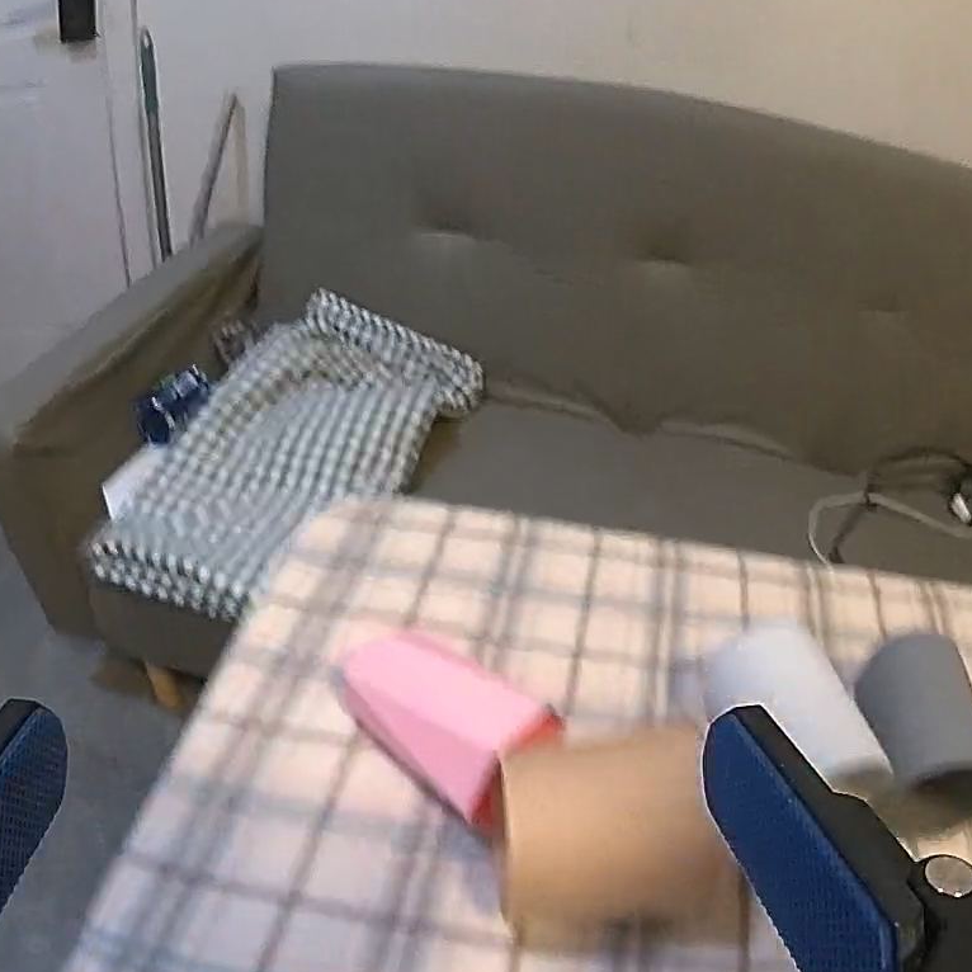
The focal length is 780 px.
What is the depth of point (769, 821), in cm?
8.4
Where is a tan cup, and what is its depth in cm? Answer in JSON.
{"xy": [603, 839], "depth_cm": 25.5}
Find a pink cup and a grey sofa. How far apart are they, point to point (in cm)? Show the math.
Pink cup: at (451, 725), depth ≈ 31.9 cm
Grey sofa: at (666, 293), depth ≈ 93.9 cm
Gap across the image ≈ 48.7 cm
Depth gap = 93.9 - 31.9 = 62.0 cm
Straight-line distance = √(gap across the image² + depth gap²) = √(48.7² + 62.0²) = 78.8 cm
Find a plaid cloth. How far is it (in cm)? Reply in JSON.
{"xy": [413, 953], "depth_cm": 28.0}
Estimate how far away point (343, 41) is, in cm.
100.7
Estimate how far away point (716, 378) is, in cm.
95.6
